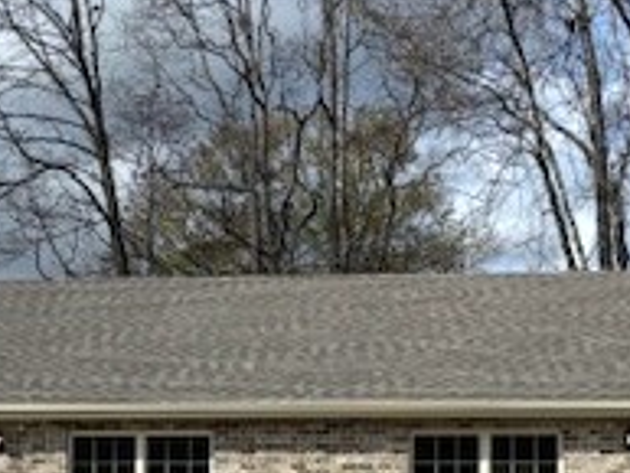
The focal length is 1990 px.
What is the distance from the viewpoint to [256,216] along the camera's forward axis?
36083 mm

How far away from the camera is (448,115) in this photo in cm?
3430

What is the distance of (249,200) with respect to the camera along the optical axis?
122ft

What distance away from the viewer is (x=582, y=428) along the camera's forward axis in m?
19.6

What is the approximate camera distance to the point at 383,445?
1979 centimetres

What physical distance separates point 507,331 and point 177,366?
12.1 ft

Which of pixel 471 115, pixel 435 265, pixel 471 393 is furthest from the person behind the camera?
pixel 435 265

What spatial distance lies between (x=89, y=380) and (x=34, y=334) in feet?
7.27

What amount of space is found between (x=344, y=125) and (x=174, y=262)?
13.9 feet

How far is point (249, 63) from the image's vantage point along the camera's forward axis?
35.9 meters

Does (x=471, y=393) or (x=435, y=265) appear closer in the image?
(x=471, y=393)

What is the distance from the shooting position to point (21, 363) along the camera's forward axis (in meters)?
21.3

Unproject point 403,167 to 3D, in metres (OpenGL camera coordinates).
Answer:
(1.63, 1.27, -36.85)

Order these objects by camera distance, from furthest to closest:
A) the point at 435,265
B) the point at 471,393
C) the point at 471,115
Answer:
1. the point at 435,265
2. the point at 471,115
3. the point at 471,393

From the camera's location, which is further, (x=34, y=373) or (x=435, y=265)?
(x=435, y=265)

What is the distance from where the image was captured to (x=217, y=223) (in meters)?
37.3

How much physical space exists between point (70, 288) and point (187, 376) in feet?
15.2

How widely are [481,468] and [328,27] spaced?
17105mm

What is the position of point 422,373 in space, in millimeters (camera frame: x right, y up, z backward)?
(1100, -1399, -20307)

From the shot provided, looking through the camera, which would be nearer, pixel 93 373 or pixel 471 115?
pixel 93 373

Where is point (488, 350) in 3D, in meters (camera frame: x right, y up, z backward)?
(1.83, -1.21, -21.06)

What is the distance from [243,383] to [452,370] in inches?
84.2

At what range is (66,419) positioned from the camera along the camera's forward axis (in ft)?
66.0
